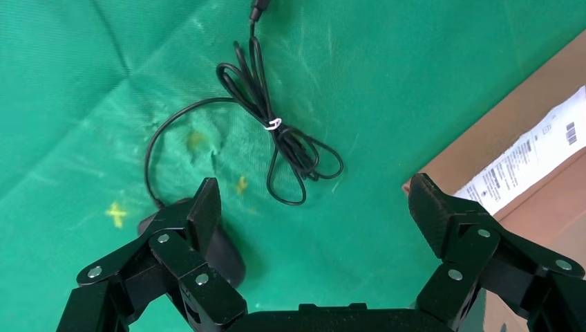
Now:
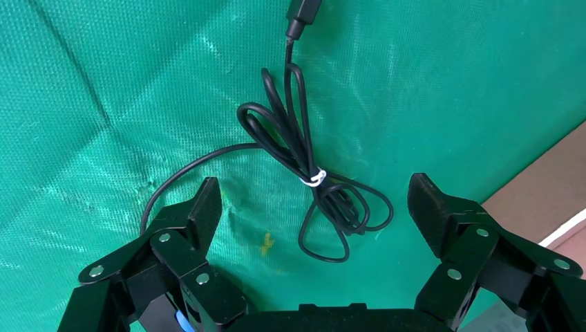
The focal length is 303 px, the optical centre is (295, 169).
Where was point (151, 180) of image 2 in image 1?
[155, 122]
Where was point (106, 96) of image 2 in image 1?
[128, 56]
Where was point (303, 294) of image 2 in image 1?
[273, 236]
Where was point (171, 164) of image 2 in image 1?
[170, 110]
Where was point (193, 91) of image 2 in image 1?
[186, 56]
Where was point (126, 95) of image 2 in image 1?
[141, 56]
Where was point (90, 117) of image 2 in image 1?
[116, 69]
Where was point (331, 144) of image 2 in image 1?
[288, 104]
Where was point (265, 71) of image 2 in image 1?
[235, 43]
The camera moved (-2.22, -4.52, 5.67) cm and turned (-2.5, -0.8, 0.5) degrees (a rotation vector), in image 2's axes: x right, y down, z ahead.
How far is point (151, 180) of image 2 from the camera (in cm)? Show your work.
In image 1: (155, 122)
Lens distortion: small
Without the rotation = (155, 122) rotated by (2.5, 0.8, -0.5) degrees = (159, 110)
Parallax in y = 110 − 180 = -70 px
Pixels from centre = 110 − 169 = -59 px
Depth = (focal length × move down − pixels from centre × move ahead) ÷ parallax = (303 × (-4.52) − (-59) × 5.67) ÷ (-70) = (-1369.56 − (-334.53)) ÷ (-70) = -1035.03 ÷ (-70) = 14.8 cm
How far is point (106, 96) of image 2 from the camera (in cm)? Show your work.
In image 1: (128, 56)
Lens distortion: small
Without the rotation = (128, 56) rotated by (2.5, 0.8, -0.5) degrees = (130, 43)
Parallax in y = 43 − 96 = -53 px
Pixels from centre = 43 − 169 = -126 px
Depth = (focal length × move down − pixels from centre × move ahead) ÷ parallax = (303 × (-4.52) − (-126) × 5.67) ÷ (-53) = (-1369.56 − (-714.42)) ÷ (-53) = -655.14 ÷ (-53) = 12.4 cm
